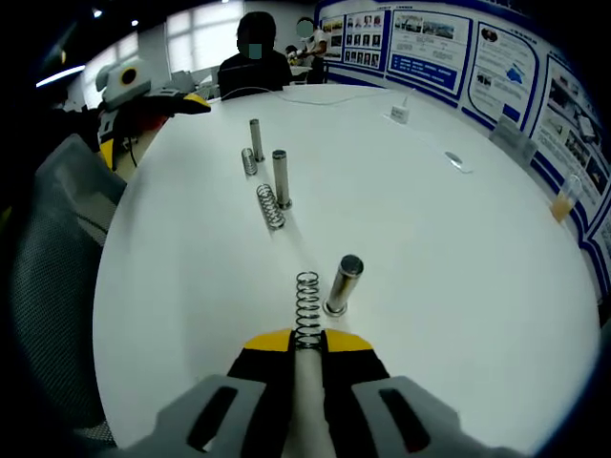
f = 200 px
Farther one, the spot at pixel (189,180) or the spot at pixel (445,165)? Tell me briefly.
The spot at pixel (445,165).

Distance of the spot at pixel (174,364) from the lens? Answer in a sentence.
It's about 3.8 inches away.

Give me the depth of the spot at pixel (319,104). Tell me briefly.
Looks like 17.5 inches.

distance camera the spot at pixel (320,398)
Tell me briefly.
Close to 3.7 inches.

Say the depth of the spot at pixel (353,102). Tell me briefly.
Approximately 19.1 inches.

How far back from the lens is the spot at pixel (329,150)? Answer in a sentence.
The spot at pixel (329,150) sits about 10.7 inches away.

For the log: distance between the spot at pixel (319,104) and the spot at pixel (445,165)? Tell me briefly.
Looks like 13.6 inches.

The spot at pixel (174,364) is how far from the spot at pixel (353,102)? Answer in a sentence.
I'd say 25.8 inches.

